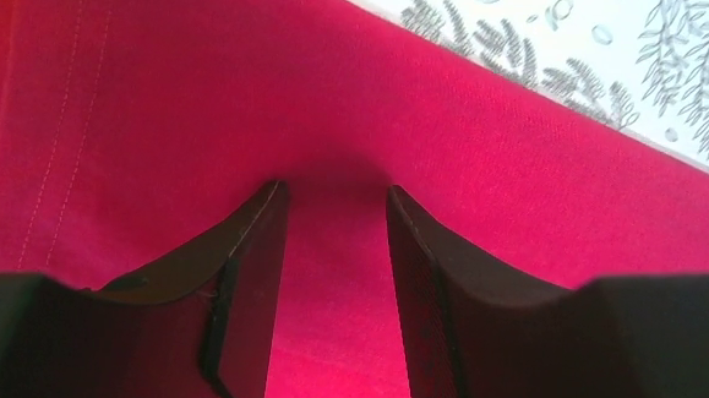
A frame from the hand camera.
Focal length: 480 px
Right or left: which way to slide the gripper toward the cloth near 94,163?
left
